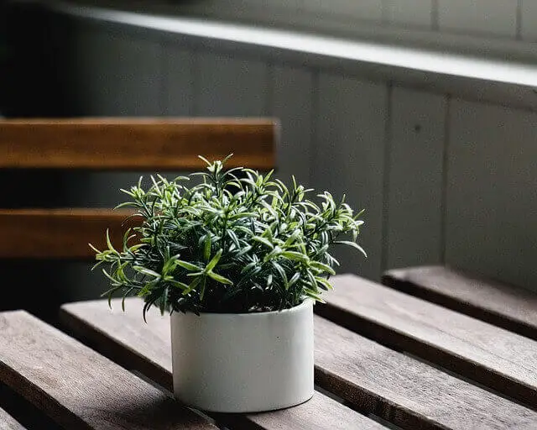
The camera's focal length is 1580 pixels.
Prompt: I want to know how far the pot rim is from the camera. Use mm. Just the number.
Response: 1135

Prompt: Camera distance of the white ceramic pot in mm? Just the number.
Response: 1142

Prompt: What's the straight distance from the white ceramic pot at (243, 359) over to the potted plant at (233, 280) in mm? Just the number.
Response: 58

